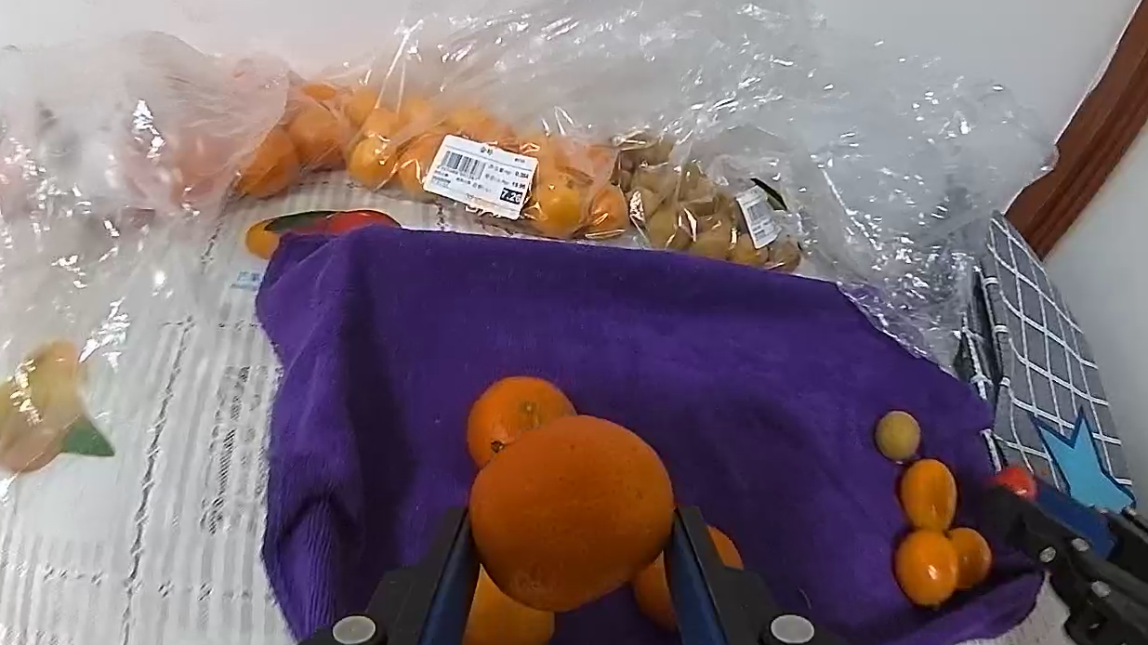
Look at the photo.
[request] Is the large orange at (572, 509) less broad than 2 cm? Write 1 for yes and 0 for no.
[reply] 0
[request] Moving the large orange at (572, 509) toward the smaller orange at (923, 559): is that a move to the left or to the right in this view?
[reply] right
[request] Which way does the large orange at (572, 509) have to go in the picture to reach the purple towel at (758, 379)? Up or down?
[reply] up
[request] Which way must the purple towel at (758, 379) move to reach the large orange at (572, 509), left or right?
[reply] left
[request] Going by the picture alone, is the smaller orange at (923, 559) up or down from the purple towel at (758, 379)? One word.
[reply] down
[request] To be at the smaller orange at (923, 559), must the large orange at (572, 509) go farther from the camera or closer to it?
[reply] farther
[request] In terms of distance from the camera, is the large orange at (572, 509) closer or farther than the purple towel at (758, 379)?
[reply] closer
